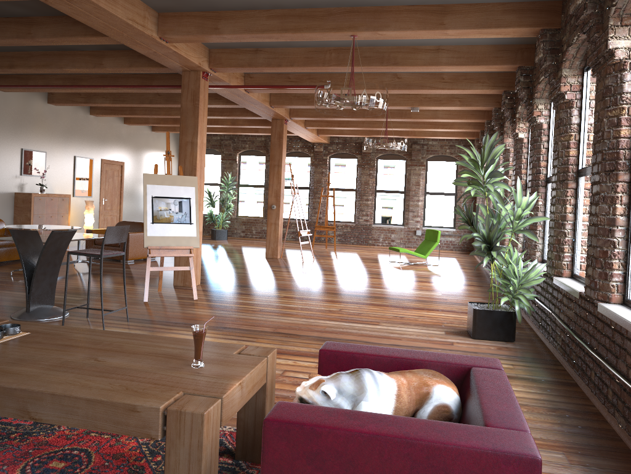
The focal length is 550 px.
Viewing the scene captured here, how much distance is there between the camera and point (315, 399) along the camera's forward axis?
2136mm

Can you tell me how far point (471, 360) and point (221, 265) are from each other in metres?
8.36

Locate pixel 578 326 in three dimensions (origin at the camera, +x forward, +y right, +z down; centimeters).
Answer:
(433, 209, 91)

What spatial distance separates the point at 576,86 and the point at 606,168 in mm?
1630

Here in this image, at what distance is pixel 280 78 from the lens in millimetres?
9014

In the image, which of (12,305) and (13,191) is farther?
(13,191)

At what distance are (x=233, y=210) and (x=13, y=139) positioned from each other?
25.0 feet

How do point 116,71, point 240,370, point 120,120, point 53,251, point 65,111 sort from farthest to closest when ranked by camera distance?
point 120,120 > point 65,111 > point 116,71 > point 53,251 > point 240,370

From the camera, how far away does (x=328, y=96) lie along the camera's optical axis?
564 centimetres

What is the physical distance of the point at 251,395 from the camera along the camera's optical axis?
95.4 inches

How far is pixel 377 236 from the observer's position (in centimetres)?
1647

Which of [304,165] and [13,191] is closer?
[13,191]

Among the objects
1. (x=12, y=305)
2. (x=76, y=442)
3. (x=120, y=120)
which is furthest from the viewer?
(x=120, y=120)

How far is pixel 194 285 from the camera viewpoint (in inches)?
272

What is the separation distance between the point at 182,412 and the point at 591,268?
3321 mm

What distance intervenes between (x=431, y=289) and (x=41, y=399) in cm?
719

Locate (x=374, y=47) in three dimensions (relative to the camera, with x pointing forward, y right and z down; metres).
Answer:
(7.22, 0.78, -2.17)

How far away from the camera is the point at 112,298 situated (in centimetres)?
674

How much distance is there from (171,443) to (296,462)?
1.61 ft

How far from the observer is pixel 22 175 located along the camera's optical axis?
11.0m

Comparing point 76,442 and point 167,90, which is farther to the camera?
point 167,90

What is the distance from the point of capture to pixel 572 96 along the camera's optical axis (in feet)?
17.2

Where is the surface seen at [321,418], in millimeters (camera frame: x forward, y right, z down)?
(1806, 21, 682)
